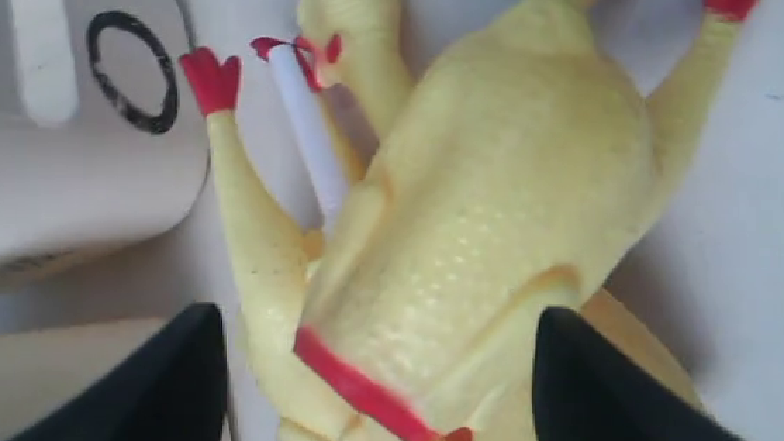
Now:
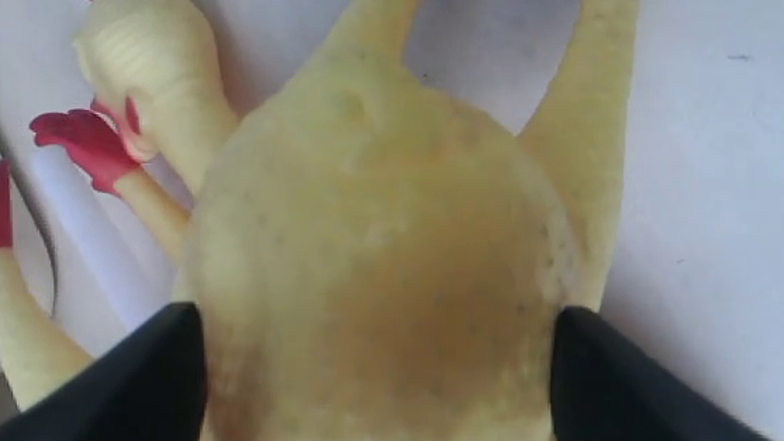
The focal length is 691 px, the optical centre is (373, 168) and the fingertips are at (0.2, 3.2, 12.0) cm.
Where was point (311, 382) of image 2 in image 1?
[483, 152]
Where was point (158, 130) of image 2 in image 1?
[352, 61]
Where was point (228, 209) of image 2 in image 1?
[453, 69]
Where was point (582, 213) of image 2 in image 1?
[663, 147]
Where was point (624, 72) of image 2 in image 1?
[714, 80]
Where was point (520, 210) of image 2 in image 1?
[626, 99]
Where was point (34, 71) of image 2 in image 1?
[243, 14]
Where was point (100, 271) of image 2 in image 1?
[304, 135]
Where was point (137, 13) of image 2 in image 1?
out of view
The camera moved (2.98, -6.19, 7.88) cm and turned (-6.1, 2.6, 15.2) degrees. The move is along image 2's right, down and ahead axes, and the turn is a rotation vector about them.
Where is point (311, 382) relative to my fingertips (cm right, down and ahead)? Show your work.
Same point in image 1: (483, 152)
Lens distortion: small
Corrected for the turn = (483, 152) rotated by (6.1, -2.6, -15.2) degrees = (435, 55)
Parallax in y = 55 − 382 = -327 px
Pixels from centre = 55 − 168 = -113 px
Depth = (focal length × move down − pixels from centre × move ahead) / parallax = (691 × (-6.19) − (-113) × 7.88) / (-327) = (-4277.29 − (-890.44)) / (-327) = -3386.85 / (-327) = 10.4 cm
Right of the camera = (x − centre x) × depth / focal length = (311 − 373) × 10.4 / 691 = -0.9 cm
Down from the camera = (y − centre y) × depth / focal length = (382 − 168) × 10.4 / 691 = 3.2 cm
From the fingertips = (right, down, depth) − fingertips = (-0.9, 3.2, 10.4) − (0.2, 3.2, 12.0) = (-1.1, 0.0, -1.6) cm
Between the fingers? yes
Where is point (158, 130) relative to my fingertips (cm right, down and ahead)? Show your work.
Same point in image 1: (352, 61)
Lens distortion: small
Corrected for the turn = (352, 61) rotated by (6.1, -2.6, -15.2) degrees = (282, -2)
Parallax in y = -2 − 130 = -132 px
Pixels from centre = -2 − 168 = -170 px
Depth = (focal length × move down − pixels from centre × move ahead) / parallax = (691 × (-6.19) − (-170) × 7.88) / (-132) = (-4277.29 − (-1339.6)) / (-132) = -2937.69 / (-132) = 22.3 cm
Right of the camera = (x − centre x) × depth / focal length = (158 − 373) × 22.3 / 691 = -6.9 cm
Down from the camera = (y − centre y) × depth / focal length = (130 − 168) × 22.3 / 691 = -1.2 cm
From the fingertips = (right, down, depth) − fingertips = (-6.9, -1.2, 22.3) − (0.2, 3.2, 12.0) = (-7.1, -4.4, 10.3) cm
Between the fingers? no
